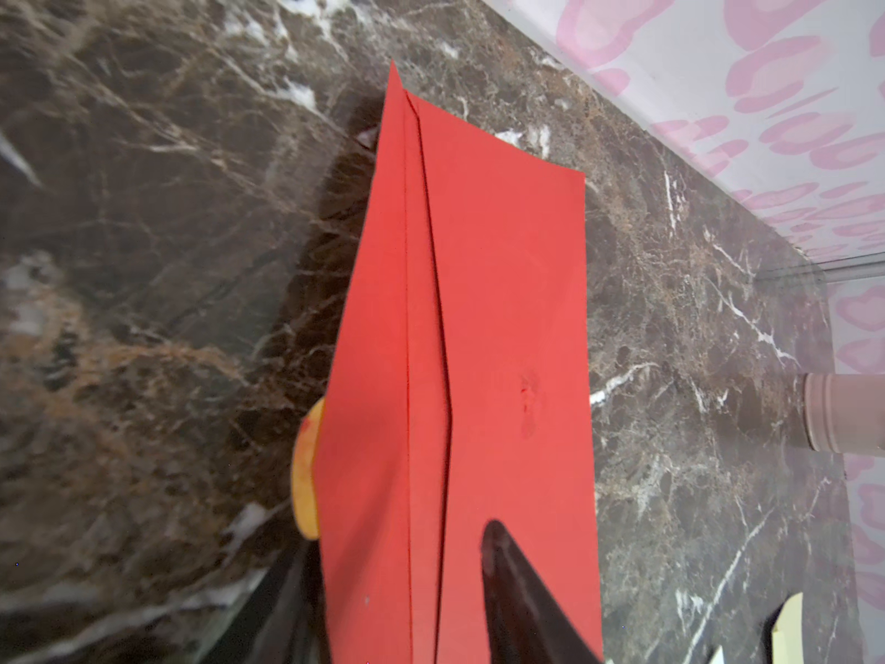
Query: Is the gold seal at column 305, row 471 found to the left or right of the envelope at column 504, row 289 in this wrist-cam image?
Result: left
Query: The envelope at column 504, row 289 is the target. Does the gold seal at column 305, row 471 need to go farther from the camera or closer to it to reach it? Answer with one word.
Result: farther
Query: In the camera frame, which vertical direction should the end effector take to reach the gold seal at column 305, row 471: down or up?
Result: up
